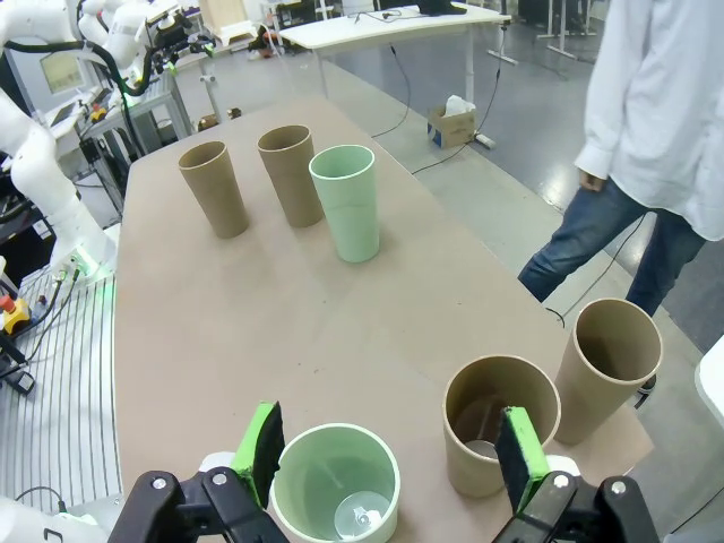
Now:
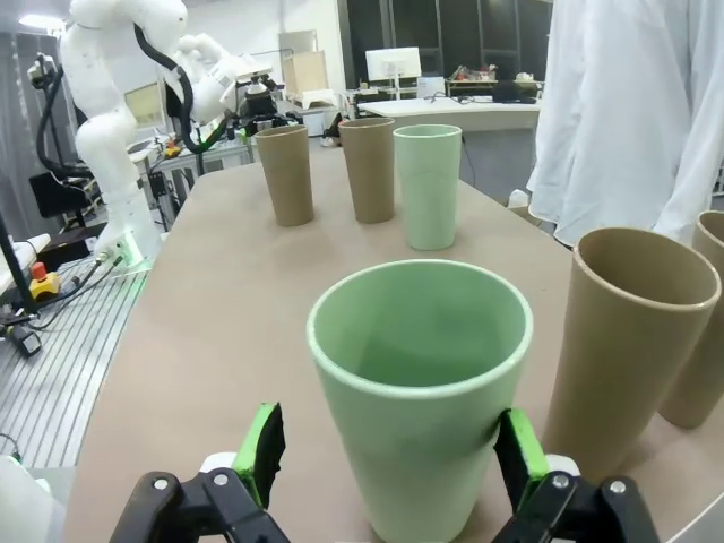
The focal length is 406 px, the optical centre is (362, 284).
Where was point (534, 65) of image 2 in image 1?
out of view
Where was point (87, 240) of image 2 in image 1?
[35, 225]
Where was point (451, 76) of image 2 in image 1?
out of view
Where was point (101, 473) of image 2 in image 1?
hidden
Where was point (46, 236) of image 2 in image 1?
[2, 259]
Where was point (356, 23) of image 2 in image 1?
out of view
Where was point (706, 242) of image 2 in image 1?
[573, 350]
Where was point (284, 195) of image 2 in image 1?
[218, 214]
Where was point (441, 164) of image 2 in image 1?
[358, 197]
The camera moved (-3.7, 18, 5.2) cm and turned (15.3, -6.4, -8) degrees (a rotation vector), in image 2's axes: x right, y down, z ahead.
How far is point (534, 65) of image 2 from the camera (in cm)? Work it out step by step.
Same point in image 1: out of view, so can't triangulate
Depth ≈ 561.4 cm
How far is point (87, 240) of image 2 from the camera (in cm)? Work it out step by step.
Same point in image 1: (35, 225)
Lens distortion: too large to triangulate
Depth ≈ 197.2 cm
